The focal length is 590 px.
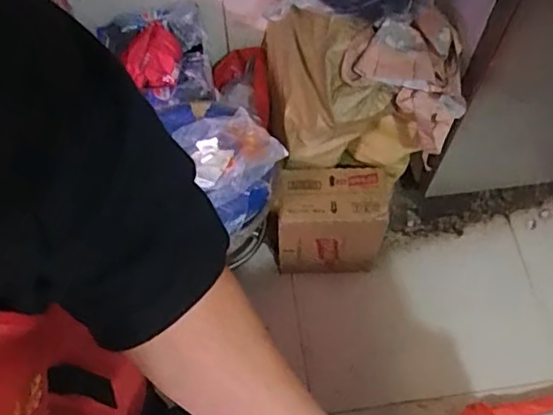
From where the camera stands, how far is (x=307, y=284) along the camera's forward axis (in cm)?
151.3

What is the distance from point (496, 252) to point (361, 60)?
28.63 inches

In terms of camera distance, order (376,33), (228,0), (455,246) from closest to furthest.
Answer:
1. (376,33)
2. (228,0)
3. (455,246)

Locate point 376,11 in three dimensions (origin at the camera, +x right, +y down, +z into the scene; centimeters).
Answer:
(17.7, -34.7, 104.0)

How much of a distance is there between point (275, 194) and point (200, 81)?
1.097ft

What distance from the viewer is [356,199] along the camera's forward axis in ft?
4.073

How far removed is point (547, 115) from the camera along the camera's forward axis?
1373 millimetres

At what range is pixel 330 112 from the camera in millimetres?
1078

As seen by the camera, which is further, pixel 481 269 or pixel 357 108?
pixel 481 269

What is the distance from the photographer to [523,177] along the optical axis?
1.486 metres

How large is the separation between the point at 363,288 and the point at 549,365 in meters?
0.467

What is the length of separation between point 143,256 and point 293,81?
3.078 feet

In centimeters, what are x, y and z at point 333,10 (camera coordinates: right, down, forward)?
(10.3, -35.5, 106.1)

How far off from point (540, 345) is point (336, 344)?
48.6cm

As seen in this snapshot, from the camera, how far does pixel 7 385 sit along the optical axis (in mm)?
357

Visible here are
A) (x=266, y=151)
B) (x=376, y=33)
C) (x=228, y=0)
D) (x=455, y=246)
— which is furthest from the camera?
(x=455, y=246)

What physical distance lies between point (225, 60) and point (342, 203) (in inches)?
20.03

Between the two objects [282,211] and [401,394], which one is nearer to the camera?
[282,211]

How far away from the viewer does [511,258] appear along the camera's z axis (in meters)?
1.496

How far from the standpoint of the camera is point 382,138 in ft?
4.026

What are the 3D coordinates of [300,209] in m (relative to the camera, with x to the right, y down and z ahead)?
(0.050, 0.005, 1.225)

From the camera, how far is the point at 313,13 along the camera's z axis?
108.6 centimetres

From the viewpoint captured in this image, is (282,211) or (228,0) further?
(228,0)
